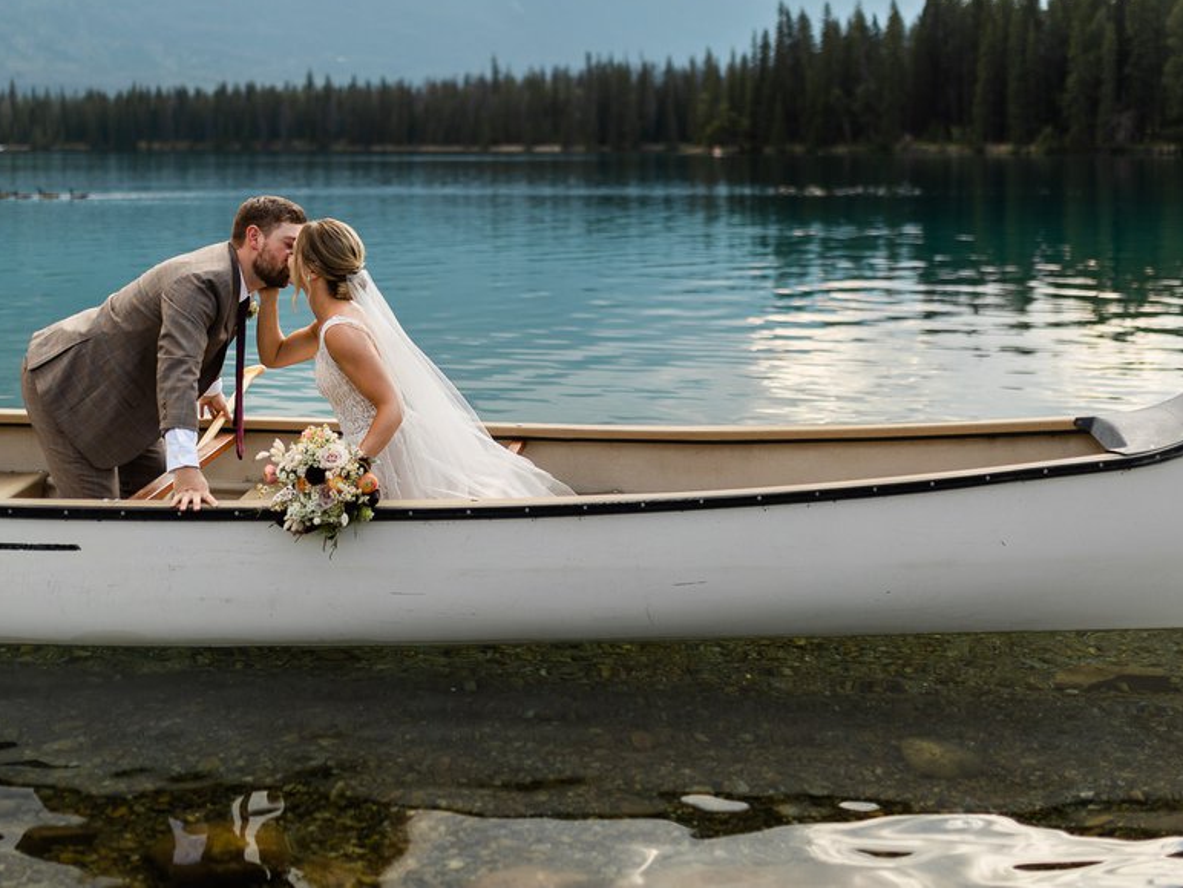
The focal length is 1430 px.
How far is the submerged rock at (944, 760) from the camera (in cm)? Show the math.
Edge pixels: (900, 751), (980, 766)
Actual span ≈ 38.6 cm
Apparent span = √((980 − 900)² + (766 − 751)²) = 81 px
Distance = focal length × actual span / apparent span = 1430 × 38.6 / 81 = 681.5 cm
